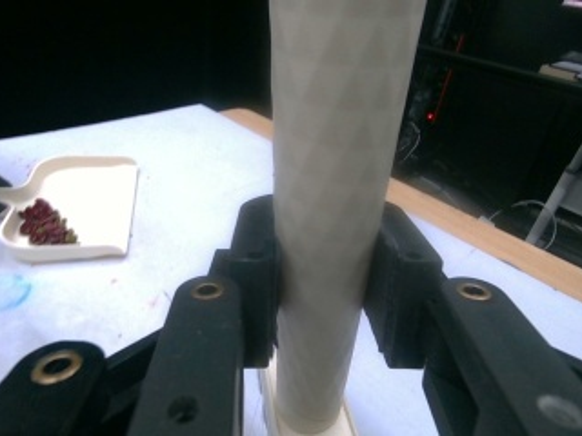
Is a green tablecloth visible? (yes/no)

No.

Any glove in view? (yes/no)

No.

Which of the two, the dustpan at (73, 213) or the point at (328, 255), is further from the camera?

dustpan at (73, 213)

